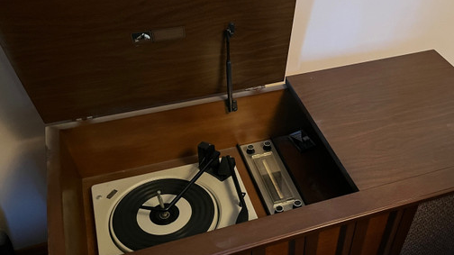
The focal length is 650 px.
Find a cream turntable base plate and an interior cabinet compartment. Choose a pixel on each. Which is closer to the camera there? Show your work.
Cream turntable base plate: at (152, 210), depth ≈ 146.1 cm
Interior cabinet compartment: at (165, 151), depth ≈ 163.3 cm
Comparison: 146.1 < 163.3
Answer: cream turntable base plate
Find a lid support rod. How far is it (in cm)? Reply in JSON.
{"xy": [229, 68], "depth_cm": 148.5}
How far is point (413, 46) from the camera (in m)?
1.891
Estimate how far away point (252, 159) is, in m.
1.653
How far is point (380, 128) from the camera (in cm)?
151.1
